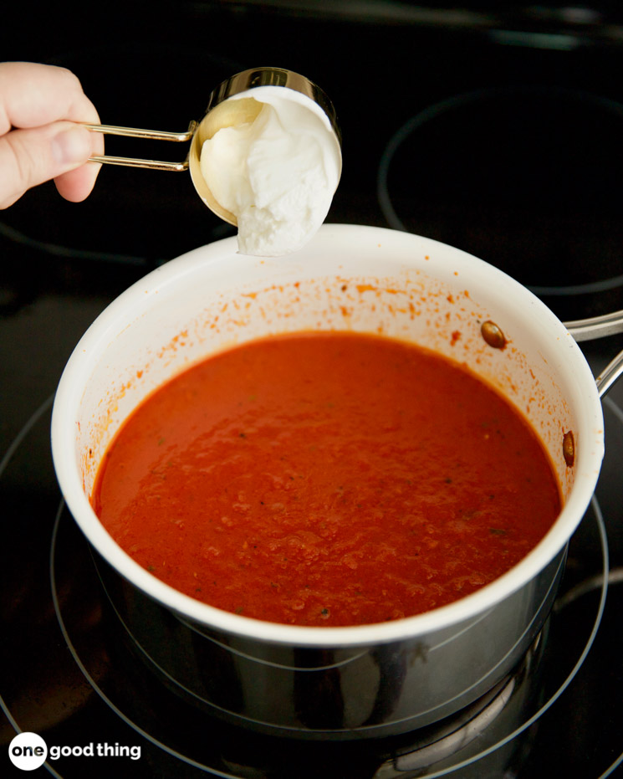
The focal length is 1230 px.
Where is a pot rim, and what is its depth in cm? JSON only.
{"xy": [281, 630], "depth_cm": 37.2}
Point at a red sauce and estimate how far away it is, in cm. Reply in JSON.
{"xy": [326, 480], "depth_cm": 48.9}
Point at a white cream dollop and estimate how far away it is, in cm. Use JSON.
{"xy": [274, 171], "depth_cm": 45.8}
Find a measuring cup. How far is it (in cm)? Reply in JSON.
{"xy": [219, 120], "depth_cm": 45.4}
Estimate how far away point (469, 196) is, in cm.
57.9
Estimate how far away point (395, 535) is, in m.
0.466
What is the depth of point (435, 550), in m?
0.462
